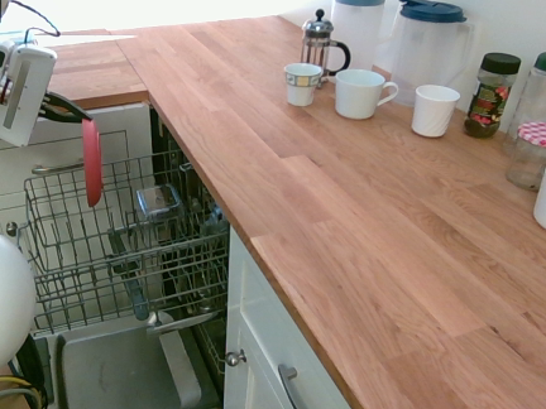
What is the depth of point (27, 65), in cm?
91.7
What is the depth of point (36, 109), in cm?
95.4
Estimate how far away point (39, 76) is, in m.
0.93
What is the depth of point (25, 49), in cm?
89.9
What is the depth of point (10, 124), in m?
0.96
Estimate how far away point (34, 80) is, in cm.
92.9
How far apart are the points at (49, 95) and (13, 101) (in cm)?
7.0
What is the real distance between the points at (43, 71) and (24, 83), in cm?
4.5
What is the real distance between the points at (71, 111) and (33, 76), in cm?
9.6
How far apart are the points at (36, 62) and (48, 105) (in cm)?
8.6
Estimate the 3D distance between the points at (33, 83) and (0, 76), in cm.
5.9
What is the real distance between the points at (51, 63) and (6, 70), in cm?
8.0
